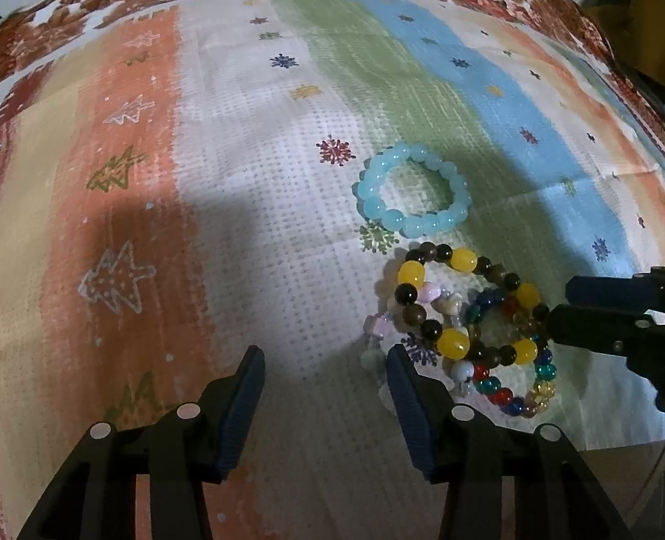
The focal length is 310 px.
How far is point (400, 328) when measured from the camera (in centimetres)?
13.5

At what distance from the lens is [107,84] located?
0.181 m

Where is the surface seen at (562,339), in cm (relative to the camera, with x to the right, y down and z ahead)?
(10.5, 3.1, 11.0)

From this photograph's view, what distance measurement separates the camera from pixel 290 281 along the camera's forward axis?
137mm

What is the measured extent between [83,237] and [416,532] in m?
0.219

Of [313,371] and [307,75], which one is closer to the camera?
[313,371]

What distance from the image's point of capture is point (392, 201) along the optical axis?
6.46 inches

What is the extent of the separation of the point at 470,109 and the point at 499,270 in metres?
0.155

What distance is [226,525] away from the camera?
87mm

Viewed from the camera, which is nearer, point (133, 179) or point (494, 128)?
point (133, 179)

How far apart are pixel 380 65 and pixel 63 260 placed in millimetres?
276

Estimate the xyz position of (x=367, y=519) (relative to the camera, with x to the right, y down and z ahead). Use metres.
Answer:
(0.015, 0.102, 0.096)

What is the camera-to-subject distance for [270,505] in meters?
0.094

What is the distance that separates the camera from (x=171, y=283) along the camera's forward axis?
12.8 cm

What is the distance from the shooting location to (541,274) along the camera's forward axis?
0.527ft

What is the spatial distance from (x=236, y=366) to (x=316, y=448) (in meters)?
0.047

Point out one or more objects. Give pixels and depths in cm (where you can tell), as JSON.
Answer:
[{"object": "multicoloured glass bead bracelet", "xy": [517, 389]}, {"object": "striped cloth", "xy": [270, 197], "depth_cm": 15.3}, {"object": "light blue bead bracelet", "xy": [414, 192]}]

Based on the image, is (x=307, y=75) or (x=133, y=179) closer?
(x=133, y=179)
